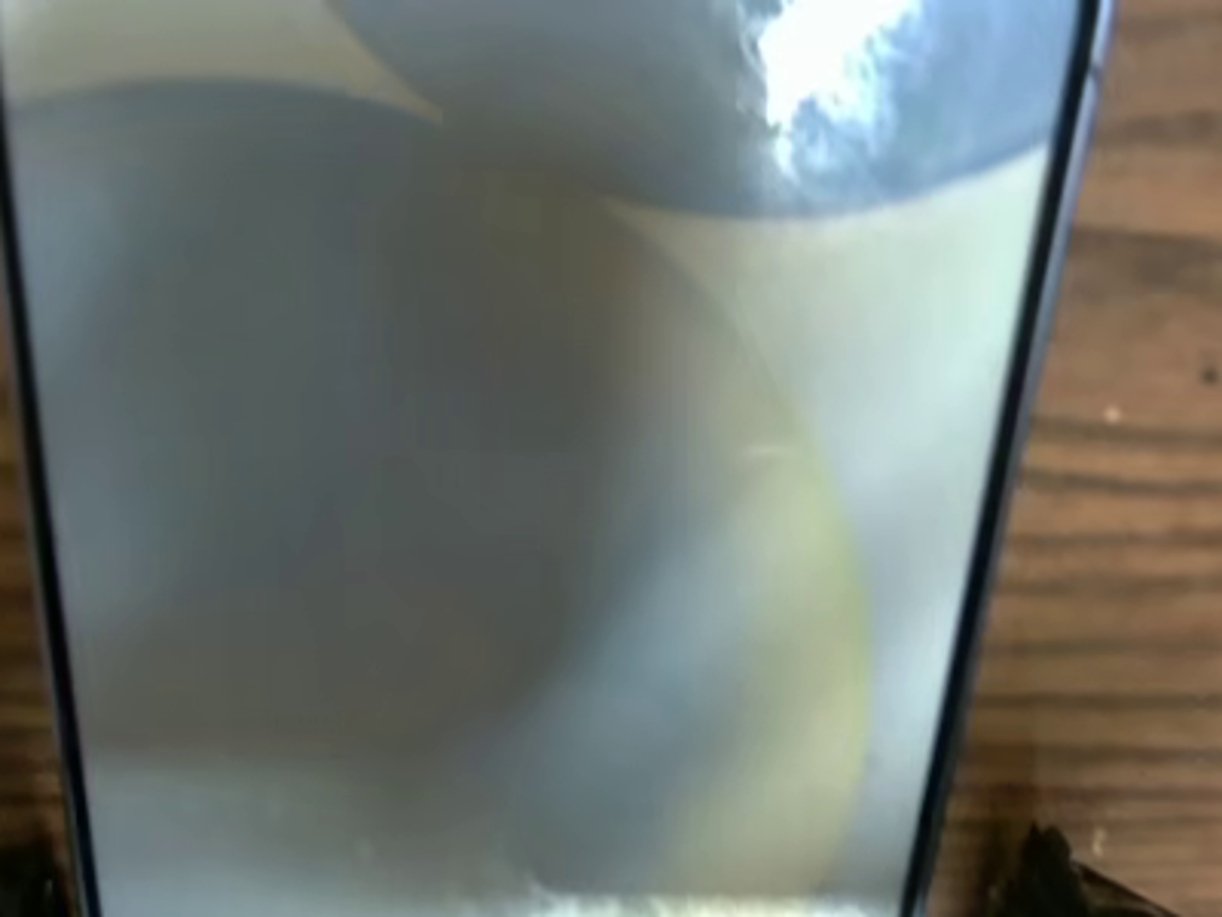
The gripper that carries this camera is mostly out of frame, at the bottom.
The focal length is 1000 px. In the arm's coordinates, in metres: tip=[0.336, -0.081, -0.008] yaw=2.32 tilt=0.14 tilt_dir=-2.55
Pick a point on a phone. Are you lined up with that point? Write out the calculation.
Phone: pixel (530, 291)
Spot straight below the gripper: (533, 899)
Gap right in the image ≈ -0.001 m
Gap up in the image ≈ 0.057 m
Image right, in the arm's axes = (cos(yaw), sin(yaw)) = (cos(2.32), sin(2.32)) = (-0.681, 0.732)
Image up, in the arm's axes = (-sin(yaw), cos(yaw)) = (-0.732, -0.681)
Move = gap right · image right + gap up · image up = -0.001 · (-0.681, 0.732) + 0.057 · (-0.732, -0.681) = (-0.041, -0.040) m
Target = tip + move = (0.336, -0.081) + (-0.041, -0.040) = (0.295, -0.121) m
Distance to move = √((-0.041)² + (-0.040)²) = 0.057 m
Lined up (within 0.02 m)? 0.057 ≥ 0.02, so no
